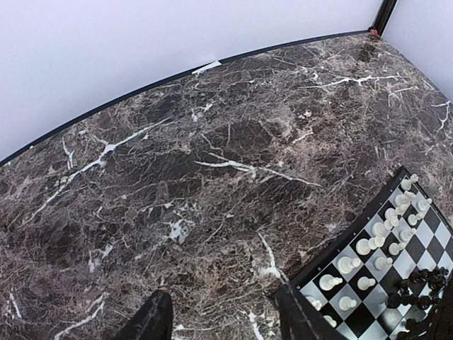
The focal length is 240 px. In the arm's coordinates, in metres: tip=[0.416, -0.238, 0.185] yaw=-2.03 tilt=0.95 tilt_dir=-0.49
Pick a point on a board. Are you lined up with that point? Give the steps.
Board: at (370, 320)
Going straight down, the gripper lands at: (220, 299)
Gap right in the image ≈ 0.171 m
Gap up in the image ≈ -0.047 m
Image right, in the arm's axes = (cos(yaw), sin(yaw)) = (cos(-2.03), sin(-2.03)) = (-0.443, -0.896)
Image up, in the arm's axes = (-sin(yaw), cos(yaw)) = (0.896, -0.443)
Move = gap right × image right + gap up × image up = 0.171 × (-0.443, -0.896) + (-0.047) × (0.896, -0.443) = (-0.118, -0.132) m
Target = tip + move = (0.416, -0.238) + (-0.118, -0.132) = (0.298, -0.370) m
Distance to move = √((-0.118)² + (-0.132)²) = 0.177 m
Lined up (within 0.02 m)? 0.177 ≥ 0.02, so no
